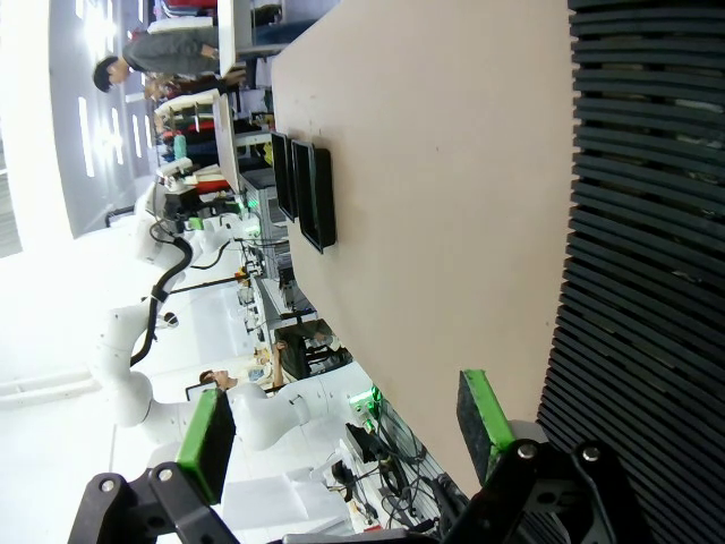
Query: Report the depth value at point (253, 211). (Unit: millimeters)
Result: Roughly 2637 mm.
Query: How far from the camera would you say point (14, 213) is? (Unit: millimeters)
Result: The depth is 2993 mm.
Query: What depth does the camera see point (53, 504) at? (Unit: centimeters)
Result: About 247.5 cm from the camera.
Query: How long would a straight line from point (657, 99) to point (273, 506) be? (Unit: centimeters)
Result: Roughly 130.2 cm.
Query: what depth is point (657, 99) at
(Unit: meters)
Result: The camera is 0.150 m from point (657, 99).
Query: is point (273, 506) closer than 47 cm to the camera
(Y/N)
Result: N.
